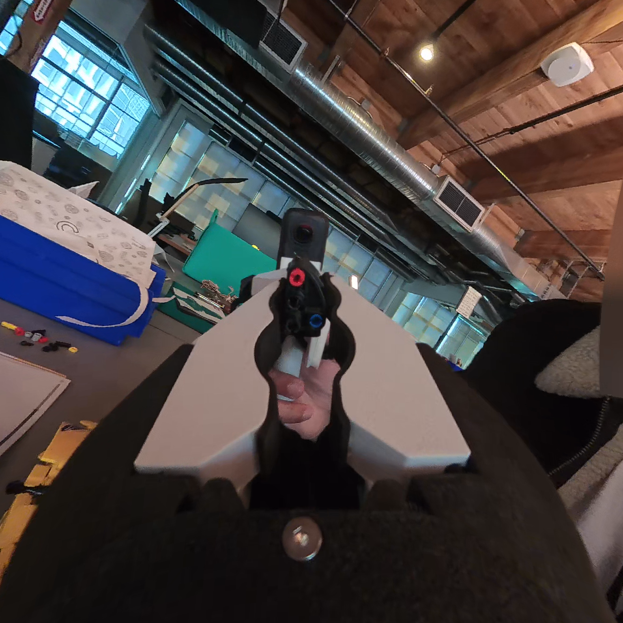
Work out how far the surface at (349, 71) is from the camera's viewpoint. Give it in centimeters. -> 385.2 centimeters
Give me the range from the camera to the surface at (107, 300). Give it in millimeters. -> 454 millimeters
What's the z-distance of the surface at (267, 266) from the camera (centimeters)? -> 147.3 centimeters
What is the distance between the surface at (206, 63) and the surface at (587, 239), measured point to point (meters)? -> 5.726 meters
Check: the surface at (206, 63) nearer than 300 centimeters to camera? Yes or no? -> no
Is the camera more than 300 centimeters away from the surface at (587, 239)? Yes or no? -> yes
